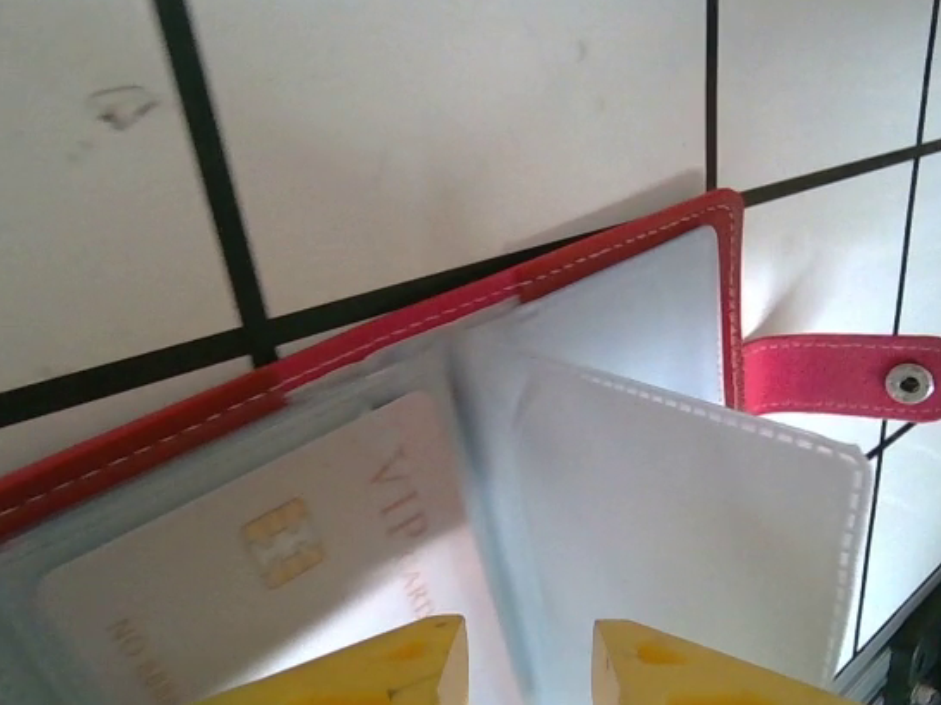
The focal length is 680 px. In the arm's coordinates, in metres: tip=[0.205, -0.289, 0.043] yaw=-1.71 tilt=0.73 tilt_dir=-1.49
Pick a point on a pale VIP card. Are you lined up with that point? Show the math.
Pale VIP card: at (342, 543)
Where the gripper would land if lowered straight down: (431, 576)
Offset right in the picture ~ -0.015 m
Offset up in the picture ~ 0.010 m
Picture right, in the arm's axes = (cos(yaw), sin(yaw)) = (cos(-1.71), sin(-1.71)) = (-0.139, -0.990)
Picture up, in the arm's axes = (-sin(yaw), cos(yaw)) = (0.990, -0.139)
Move = offset right * picture right + offset up * picture up = -0.015 * (-0.139, -0.990) + 0.010 * (0.990, -0.139) = (0.012, 0.013) m
Target = tip + move = (0.205, -0.289) + (0.012, 0.013) = (0.217, -0.276) m
Distance to move = sqrt(0.012**2 + 0.013**2) = 0.018 m
Lined up (within 0.02 m)? 0.018 < 0.02, so yes
